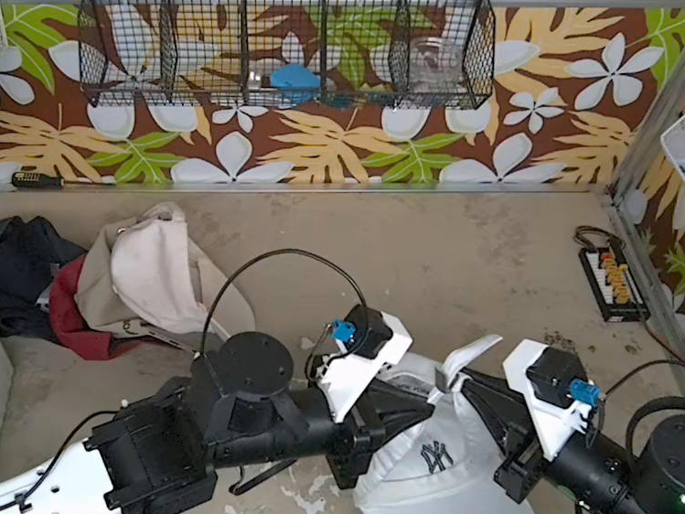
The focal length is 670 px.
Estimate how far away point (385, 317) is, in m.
0.537
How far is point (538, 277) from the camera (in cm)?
110.6
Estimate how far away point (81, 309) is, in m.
0.946
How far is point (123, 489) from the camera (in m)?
0.476
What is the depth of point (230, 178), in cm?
126.7
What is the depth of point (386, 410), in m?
0.555
